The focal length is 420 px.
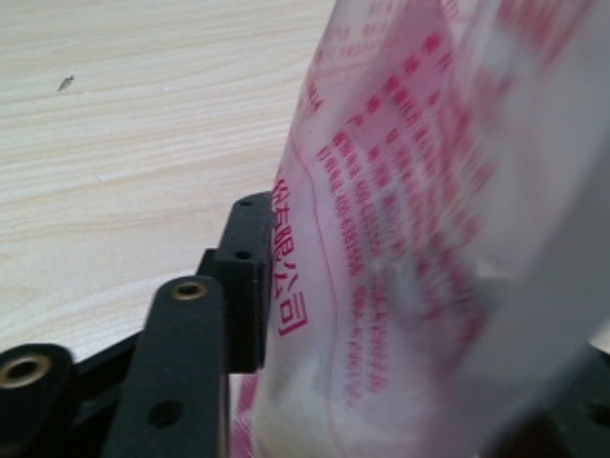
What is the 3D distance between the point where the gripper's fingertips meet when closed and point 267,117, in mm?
133

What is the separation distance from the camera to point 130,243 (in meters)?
0.170

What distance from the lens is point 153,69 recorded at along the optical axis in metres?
0.252

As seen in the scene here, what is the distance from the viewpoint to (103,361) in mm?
66

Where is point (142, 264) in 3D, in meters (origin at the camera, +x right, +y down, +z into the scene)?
(-0.065, 0.014, 0.164)

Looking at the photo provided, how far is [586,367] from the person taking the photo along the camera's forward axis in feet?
0.190

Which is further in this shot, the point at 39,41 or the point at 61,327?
the point at 39,41

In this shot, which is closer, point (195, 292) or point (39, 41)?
point (195, 292)

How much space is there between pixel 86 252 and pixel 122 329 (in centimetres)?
4.0

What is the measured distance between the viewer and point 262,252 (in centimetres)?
8.8

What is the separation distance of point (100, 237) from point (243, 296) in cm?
11.3

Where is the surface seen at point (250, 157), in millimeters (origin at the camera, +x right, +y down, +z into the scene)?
(-27, -35, 205)

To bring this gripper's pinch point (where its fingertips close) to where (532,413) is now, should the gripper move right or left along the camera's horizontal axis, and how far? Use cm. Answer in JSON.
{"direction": "right", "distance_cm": 2.1}

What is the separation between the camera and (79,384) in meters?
0.060

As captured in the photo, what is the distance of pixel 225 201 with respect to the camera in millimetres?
186

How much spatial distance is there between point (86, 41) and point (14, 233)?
16.3 cm

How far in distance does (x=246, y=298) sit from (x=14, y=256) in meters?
0.132

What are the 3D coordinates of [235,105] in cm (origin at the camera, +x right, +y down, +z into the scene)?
(-3.9, -6.9, 23.1)

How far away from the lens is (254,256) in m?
0.086

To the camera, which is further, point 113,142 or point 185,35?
point 185,35

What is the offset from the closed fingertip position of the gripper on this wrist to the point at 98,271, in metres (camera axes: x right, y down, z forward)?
(-0.090, 0.015, 0.049)

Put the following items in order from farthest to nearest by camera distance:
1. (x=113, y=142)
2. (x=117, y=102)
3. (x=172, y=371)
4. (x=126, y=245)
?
(x=117, y=102) > (x=113, y=142) > (x=126, y=245) > (x=172, y=371)

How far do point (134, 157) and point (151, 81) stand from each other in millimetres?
68

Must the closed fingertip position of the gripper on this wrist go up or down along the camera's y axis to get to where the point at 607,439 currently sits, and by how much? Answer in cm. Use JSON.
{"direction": "down", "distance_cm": 2.2}

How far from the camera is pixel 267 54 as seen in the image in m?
0.266

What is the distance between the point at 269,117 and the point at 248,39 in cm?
8.8

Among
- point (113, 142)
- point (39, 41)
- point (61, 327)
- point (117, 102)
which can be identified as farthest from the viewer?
point (39, 41)
